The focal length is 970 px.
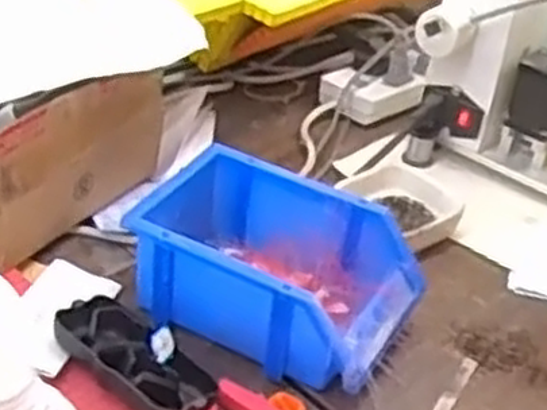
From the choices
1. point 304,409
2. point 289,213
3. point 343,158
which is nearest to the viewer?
point 304,409

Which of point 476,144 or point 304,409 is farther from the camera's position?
point 476,144

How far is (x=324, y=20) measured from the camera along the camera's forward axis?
0.914 m

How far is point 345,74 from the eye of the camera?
0.958m

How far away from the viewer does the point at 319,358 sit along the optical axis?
2.015 feet

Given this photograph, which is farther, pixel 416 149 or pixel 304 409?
pixel 416 149

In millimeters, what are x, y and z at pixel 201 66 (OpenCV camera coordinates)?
(-69, -133, 932)

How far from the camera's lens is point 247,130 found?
88.9 centimetres

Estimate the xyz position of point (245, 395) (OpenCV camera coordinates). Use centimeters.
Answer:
(-1.8, 11.9, 60.4)

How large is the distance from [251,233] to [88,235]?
5.10 inches

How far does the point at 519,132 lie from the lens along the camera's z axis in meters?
0.845

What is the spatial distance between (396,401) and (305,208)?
150 mm

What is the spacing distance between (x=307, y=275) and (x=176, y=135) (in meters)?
0.190

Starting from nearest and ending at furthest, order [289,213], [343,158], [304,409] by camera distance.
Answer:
[304,409] < [289,213] < [343,158]

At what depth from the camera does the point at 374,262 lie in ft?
2.239

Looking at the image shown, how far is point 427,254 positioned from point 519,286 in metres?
0.074

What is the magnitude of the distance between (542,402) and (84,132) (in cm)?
36.3

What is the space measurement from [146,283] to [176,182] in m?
0.077

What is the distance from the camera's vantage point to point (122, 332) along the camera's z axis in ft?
2.057

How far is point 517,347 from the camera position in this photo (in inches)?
27.19

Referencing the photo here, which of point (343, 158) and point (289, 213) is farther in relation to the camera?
point (343, 158)

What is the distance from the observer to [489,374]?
665mm

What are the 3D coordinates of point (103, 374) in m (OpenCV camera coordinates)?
(-0.103, 0.102, 0.579)
